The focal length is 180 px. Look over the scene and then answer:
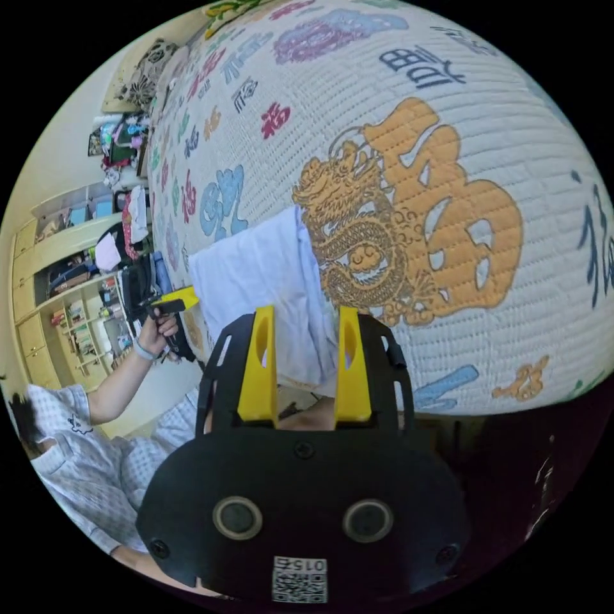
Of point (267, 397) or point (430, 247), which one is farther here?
point (430, 247)

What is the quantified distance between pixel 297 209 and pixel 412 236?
102 mm

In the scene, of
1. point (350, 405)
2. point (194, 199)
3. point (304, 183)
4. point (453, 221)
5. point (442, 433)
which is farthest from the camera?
point (442, 433)

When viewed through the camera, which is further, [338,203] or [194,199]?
[194,199]

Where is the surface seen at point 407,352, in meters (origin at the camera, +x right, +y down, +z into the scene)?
(0.082, 0.032, 0.133)

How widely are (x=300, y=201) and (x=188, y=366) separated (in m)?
3.088

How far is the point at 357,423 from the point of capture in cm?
5.9

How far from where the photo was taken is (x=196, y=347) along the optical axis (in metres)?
0.603

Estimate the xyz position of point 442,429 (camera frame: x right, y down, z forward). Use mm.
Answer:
(572, 494, 545)

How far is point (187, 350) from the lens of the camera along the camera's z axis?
69.0 cm

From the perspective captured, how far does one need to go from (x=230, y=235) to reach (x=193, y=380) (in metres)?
3.046

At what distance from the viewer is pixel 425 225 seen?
9.6 cm

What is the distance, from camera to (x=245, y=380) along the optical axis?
71mm

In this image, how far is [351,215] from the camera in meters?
0.124

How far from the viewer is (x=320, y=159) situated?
0.118 m

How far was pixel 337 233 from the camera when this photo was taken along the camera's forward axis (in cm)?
13.7

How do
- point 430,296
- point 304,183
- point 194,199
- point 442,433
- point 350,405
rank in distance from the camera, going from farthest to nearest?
point 442,433 > point 194,199 > point 304,183 > point 430,296 > point 350,405

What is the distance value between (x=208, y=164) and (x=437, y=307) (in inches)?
14.41

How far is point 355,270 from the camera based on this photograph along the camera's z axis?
140 millimetres

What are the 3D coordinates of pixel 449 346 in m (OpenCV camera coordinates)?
(0.107, 0.025, 0.111)

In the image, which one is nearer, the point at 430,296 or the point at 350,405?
the point at 350,405

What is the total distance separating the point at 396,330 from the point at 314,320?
0.253ft
